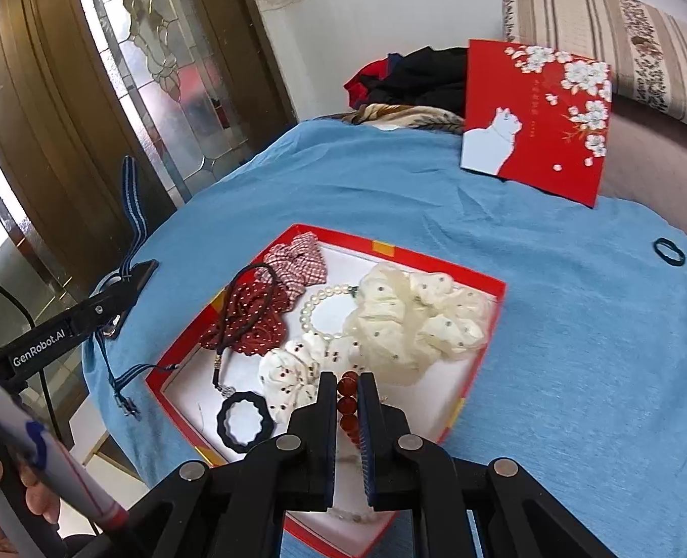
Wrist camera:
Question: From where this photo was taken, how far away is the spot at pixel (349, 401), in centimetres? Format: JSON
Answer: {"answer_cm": 12}

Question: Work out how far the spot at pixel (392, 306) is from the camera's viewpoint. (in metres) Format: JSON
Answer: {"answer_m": 0.25}

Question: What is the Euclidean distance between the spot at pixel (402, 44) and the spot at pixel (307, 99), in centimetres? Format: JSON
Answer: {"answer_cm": 49}

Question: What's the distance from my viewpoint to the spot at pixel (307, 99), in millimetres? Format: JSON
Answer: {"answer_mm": 1094}

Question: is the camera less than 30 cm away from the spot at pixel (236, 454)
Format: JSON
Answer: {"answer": true}

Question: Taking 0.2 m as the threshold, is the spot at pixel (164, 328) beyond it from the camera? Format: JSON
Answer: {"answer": true}

